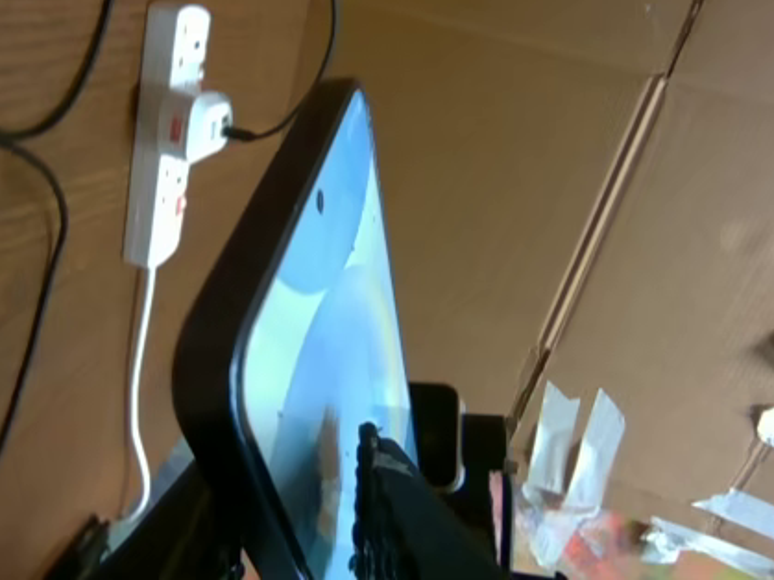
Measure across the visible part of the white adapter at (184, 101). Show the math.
Physical size ≈ 20.5 cm
Endpoints: (169, 258), (194, 6)
Apparent size = sqrt((194 - 169)^2 + (258 - 6)^2) = 253 px
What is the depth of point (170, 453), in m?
0.79
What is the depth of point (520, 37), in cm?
72.8
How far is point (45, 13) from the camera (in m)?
0.32
